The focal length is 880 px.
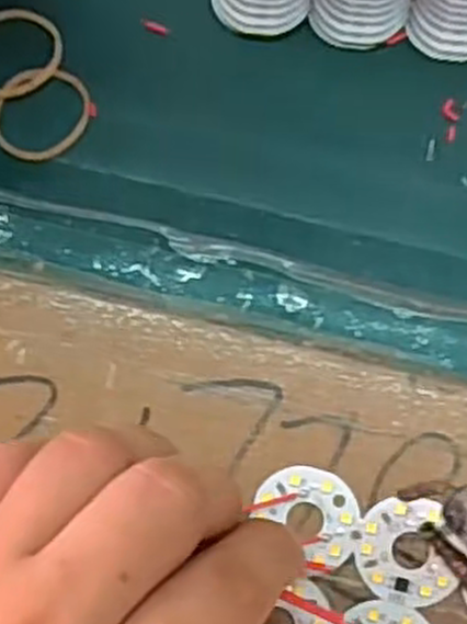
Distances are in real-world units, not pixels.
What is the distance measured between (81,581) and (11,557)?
0.017 m

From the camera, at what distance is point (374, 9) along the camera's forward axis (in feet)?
0.961

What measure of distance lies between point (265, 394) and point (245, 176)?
0.071 metres

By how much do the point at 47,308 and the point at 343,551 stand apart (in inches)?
4.44

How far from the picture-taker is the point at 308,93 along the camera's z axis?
0.294m

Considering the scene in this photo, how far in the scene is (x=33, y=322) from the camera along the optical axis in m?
0.265

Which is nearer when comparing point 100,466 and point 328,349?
point 100,466

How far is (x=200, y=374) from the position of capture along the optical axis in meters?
0.261

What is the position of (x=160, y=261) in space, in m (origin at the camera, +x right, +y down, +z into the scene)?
(-0.022, -0.015, 0.274)

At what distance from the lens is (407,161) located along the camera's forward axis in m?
0.286

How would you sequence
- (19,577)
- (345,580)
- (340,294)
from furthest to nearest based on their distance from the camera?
(340,294) → (345,580) → (19,577)

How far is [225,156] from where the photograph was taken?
0.941 ft

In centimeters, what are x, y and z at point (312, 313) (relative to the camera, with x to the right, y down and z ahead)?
(2.4, 0.1, 27.0)

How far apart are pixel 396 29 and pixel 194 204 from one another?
85 mm

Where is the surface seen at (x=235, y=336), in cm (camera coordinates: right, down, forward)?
(0.0, 0.8, 26.6)

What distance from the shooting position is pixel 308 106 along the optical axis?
0.961 ft

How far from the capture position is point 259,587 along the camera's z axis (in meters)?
0.191

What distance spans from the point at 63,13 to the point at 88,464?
16.9 centimetres

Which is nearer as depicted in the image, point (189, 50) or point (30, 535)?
point (30, 535)

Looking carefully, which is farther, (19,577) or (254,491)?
(254,491)

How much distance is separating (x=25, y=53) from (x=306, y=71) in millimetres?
90

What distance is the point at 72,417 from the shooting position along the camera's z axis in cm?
25.8

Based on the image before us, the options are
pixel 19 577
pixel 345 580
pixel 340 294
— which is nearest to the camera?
pixel 19 577
